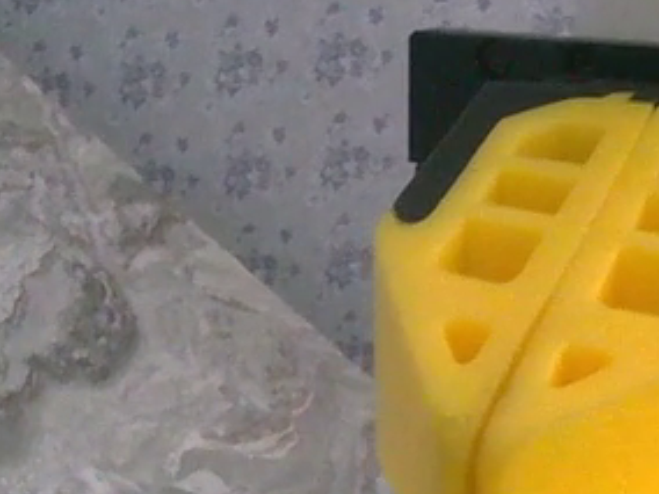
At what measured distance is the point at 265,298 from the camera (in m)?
0.732

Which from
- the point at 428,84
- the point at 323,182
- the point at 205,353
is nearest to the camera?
the point at 428,84

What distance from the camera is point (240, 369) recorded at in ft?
2.112

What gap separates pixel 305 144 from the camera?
2.545ft

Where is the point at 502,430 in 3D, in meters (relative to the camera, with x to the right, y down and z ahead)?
(0.016, 0.017, 0.081)

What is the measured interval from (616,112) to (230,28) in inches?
26.63

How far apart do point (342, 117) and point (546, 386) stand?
2.252 feet

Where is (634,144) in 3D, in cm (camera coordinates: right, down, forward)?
(3.9, -1.3, 11.2)

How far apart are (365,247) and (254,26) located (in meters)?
0.201

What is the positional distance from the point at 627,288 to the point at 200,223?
74.2cm

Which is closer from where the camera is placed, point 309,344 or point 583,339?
point 583,339

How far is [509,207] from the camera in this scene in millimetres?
114

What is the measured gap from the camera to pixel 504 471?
3.16 inches

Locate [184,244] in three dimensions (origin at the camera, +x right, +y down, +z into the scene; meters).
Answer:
(-0.108, -0.001, 0.718)

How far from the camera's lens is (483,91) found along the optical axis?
0.430ft

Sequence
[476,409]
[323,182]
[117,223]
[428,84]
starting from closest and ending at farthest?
[476,409] < [428,84] < [117,223] < [323,182]

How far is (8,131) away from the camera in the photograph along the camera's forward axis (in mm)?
683

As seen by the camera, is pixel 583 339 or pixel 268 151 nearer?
pixel 583 339

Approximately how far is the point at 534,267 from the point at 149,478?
45.4 centimetres

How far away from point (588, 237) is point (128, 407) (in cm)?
48.1

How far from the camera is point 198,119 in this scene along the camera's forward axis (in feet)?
2.620

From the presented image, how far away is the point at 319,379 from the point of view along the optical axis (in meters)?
0.697

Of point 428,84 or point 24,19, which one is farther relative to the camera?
point 24,19
